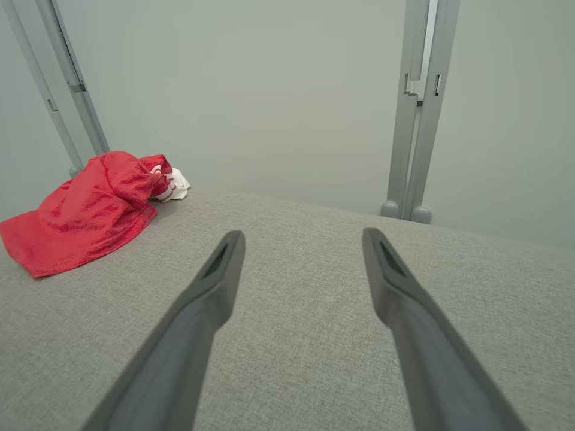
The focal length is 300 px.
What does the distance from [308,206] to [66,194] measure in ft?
1.09

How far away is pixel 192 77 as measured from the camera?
735mm

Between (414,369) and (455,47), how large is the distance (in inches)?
22.46

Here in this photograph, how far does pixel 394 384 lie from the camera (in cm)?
18.7

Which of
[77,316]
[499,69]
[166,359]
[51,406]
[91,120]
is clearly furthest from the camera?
[91,120]

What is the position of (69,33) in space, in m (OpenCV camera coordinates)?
(-0.646, -0.540, 0.846)

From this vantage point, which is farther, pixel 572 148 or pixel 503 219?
pixel 503 219

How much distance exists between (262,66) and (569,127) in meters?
0.58

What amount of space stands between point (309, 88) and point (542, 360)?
57.5cm

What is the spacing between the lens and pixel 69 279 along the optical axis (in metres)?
0.30

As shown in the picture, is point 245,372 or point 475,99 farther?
point 475,99

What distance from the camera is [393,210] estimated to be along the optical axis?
0.66 metres

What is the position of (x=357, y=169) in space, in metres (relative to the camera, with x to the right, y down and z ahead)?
(0.156, -0.102, 0.661)

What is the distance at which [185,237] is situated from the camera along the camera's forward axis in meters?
0.35

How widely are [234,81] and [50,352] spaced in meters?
0.63

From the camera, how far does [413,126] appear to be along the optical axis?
0.56m

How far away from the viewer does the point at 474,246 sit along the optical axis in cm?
31.1

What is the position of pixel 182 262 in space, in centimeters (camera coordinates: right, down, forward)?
(-10.9, 5.0, 30.9)

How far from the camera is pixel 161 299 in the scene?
266mm

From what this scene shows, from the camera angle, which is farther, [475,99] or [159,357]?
[475,99]

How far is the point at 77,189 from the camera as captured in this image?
37.8cm

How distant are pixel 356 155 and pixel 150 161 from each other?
0.41 m

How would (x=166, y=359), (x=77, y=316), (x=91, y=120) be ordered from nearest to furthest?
1. (x=166, y=359)
2. (x=77, y=316)
3. (x=91, y=120)
